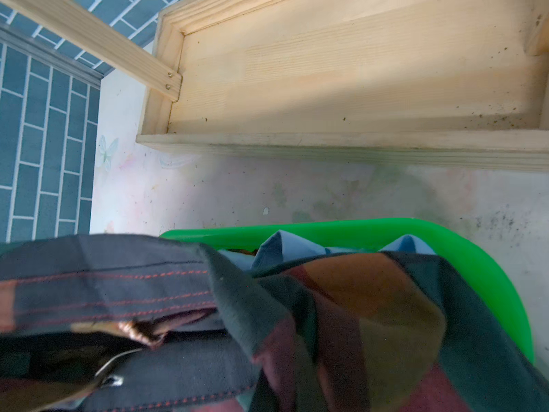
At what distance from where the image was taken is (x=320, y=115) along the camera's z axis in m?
0.302

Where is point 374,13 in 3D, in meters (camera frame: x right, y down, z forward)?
(0.121, -0.215, 0.281)

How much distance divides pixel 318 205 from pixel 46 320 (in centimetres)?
25.1

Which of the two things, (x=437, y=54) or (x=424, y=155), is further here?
(x=437, y=54)

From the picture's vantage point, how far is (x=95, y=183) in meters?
0.631

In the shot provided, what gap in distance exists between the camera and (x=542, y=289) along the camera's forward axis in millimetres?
181

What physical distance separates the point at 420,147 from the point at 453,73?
0.093 m

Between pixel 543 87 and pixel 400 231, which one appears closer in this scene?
pixel 400 231

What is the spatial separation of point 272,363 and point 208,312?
4.7 centimetres

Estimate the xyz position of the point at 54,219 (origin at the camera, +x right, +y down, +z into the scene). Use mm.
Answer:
(-563, 34, 611)

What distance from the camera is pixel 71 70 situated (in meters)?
0.655

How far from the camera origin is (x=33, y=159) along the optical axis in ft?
1.938

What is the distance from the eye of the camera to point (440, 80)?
0.235 meters

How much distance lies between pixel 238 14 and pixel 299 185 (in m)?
0.303

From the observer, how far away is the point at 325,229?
0.627 feet

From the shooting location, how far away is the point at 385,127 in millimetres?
257

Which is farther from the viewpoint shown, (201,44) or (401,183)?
(201,44)

